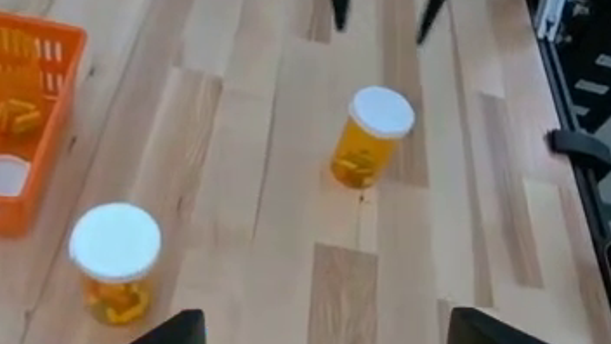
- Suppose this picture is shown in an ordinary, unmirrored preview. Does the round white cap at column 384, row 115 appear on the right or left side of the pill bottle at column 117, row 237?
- Right
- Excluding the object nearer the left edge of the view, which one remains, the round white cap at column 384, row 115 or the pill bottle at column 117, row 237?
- The round white cap
